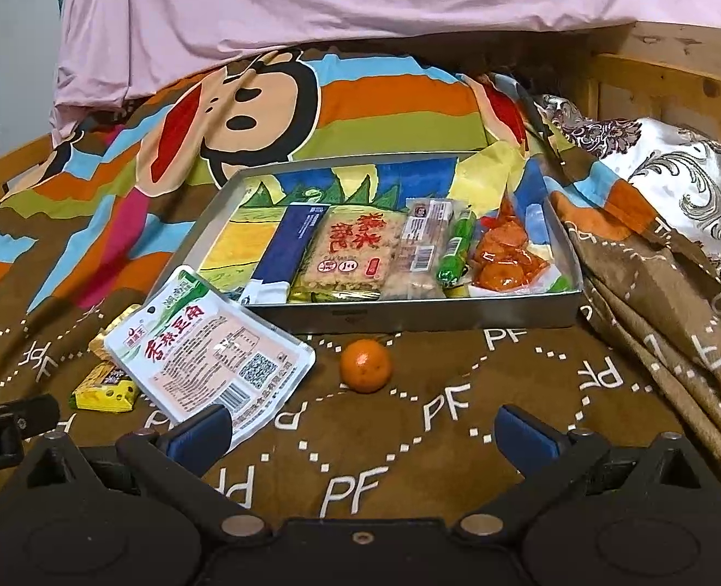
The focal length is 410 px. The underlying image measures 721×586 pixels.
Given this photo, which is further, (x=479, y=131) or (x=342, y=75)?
(x=342, y=75)

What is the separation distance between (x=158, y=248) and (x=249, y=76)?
0.344m

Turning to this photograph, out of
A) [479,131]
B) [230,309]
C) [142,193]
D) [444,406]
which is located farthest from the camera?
[479,131]

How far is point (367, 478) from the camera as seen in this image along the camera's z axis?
0.186 m

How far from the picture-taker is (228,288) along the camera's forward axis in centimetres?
37.0

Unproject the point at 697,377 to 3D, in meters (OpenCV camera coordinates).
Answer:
(0.187, 0.044, 0.165)

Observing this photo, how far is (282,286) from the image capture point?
32.7 cm

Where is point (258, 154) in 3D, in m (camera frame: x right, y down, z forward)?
(-0.140, -0.192, 0.529)

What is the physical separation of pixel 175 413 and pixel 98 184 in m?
0.500

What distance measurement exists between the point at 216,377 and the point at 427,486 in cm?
15.7

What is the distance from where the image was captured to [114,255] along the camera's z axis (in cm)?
38.8

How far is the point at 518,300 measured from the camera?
26.0 cm

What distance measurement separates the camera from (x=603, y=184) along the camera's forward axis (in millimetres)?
357

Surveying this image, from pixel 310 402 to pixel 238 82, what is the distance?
21.13 inches

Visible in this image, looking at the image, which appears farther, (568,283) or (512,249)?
(512,249)

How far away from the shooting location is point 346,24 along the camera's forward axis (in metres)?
0.594

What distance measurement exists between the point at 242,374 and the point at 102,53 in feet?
2.865

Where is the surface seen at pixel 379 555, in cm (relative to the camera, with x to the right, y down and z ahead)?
(0.3, 3.7, 4.9)

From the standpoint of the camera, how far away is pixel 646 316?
0.219 metres

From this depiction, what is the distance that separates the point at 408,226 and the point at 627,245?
0.628ft

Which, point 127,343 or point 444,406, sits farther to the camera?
point 127,343

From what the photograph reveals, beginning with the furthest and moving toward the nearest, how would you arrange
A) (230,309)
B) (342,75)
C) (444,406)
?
(342,75) → (230,309) → (444,406)

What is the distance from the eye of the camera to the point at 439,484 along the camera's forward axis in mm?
178
